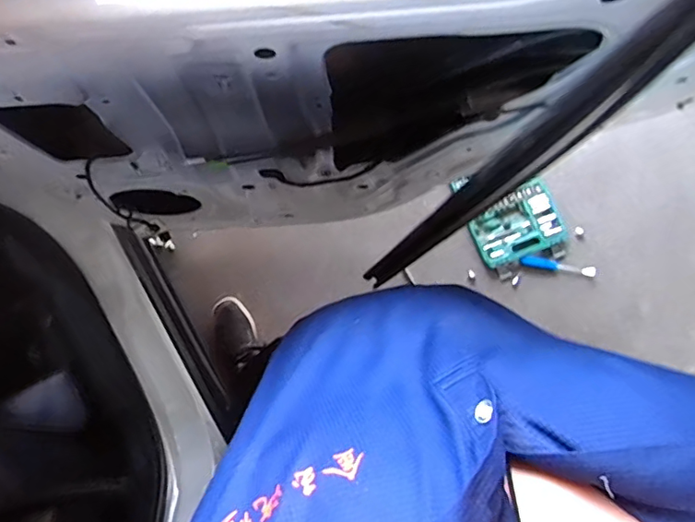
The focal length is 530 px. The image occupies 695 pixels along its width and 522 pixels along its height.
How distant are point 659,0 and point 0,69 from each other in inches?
21.61

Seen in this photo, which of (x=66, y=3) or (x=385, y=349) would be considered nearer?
(x=385, y=349)

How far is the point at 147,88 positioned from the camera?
0.548 meters

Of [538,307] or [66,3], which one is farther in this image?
[538,307]

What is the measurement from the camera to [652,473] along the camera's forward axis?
0.662ft

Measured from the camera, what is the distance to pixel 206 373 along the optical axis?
1.145 m

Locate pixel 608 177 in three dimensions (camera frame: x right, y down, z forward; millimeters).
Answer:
(705, -225, 1437)

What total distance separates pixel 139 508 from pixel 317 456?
0.751m

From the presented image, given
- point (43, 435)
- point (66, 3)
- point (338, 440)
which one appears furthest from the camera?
point (43, 435)

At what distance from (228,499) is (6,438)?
85.6 centimetres

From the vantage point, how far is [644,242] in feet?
4.729

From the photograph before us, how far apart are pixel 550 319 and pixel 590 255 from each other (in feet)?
0.670

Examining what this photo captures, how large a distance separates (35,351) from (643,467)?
1236mm

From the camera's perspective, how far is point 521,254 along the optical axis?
4.726ft

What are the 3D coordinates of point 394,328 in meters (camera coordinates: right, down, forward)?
(0.034, 0.048, 0.377)

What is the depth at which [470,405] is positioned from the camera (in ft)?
0.897

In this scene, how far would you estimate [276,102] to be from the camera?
58.0 cm

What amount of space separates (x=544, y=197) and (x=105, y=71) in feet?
3.985

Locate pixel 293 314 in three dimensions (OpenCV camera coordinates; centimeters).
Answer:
(-15.6, 15.3, 153.7)

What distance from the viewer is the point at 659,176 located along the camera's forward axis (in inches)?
58.71

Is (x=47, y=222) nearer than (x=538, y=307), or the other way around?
(x=47, y=222)

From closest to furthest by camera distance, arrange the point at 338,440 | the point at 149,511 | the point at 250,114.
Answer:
the point at 338,440 → the point at 250,114 → the point at 149,511

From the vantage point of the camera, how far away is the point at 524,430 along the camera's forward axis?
0.825ft
